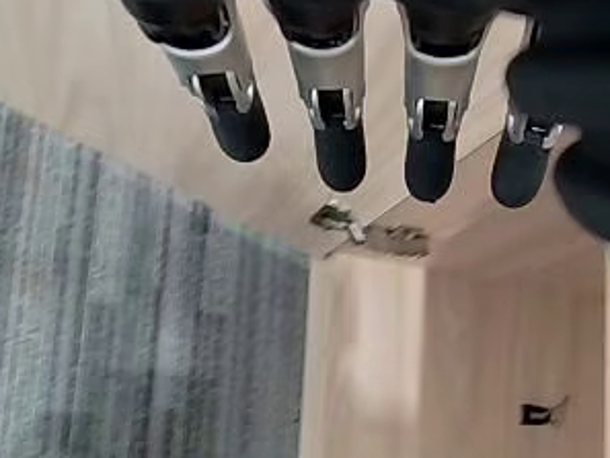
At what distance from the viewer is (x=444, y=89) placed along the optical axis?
0.15 m

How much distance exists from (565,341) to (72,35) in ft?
1.67

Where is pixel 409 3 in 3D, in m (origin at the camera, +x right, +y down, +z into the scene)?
(0.013, -0.027, 0.085)

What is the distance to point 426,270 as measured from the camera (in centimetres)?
60.9

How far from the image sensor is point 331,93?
0.551ft

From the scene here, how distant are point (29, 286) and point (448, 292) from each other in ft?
1.22

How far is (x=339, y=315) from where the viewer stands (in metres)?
0.59

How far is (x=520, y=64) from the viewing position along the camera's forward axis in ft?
0.23

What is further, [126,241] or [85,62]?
[126,241]

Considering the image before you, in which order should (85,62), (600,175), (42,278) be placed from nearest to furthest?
(600,175) < (85,62) < (42,278)

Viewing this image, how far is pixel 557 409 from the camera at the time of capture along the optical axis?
24.30 inches

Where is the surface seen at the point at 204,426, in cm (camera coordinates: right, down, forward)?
(-9.4, 18.3, 58.9)

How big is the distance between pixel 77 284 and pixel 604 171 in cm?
57.8

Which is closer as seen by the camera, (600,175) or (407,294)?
(600,175)

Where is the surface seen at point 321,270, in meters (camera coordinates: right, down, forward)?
(0.016, 0.040, 0.622)

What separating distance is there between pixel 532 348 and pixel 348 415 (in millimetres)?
210

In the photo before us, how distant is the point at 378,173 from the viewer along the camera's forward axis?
441 mm

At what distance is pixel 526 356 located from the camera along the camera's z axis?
0.62 meters

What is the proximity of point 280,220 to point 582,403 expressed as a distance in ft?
1.20

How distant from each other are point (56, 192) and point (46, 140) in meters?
0.05

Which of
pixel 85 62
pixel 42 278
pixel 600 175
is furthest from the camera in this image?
pixel 42 278

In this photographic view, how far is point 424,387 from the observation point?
1.916 ft
